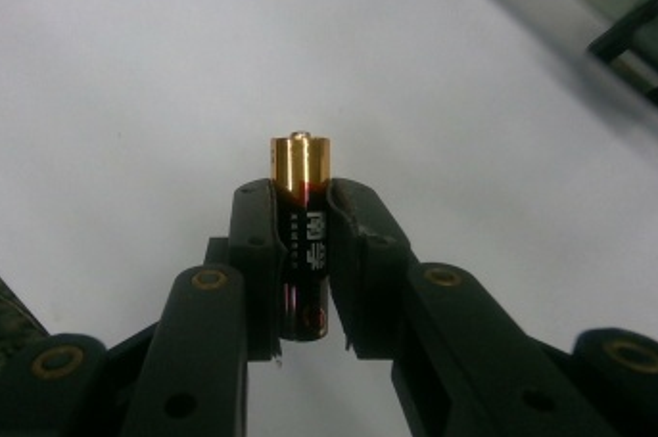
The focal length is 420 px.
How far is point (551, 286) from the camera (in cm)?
12.0
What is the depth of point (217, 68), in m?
0.132
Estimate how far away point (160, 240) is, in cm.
13.8
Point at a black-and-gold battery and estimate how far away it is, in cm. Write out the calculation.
Location: (300, 152)
Edge pixels: (300, 133), (300, 340)
Size in the image = 340 - 133 = 207 px
True size: about 4.7 cm
Distance = focal length * true size / size in the image = 420 * 4.7 / 207 = 9.5 cm
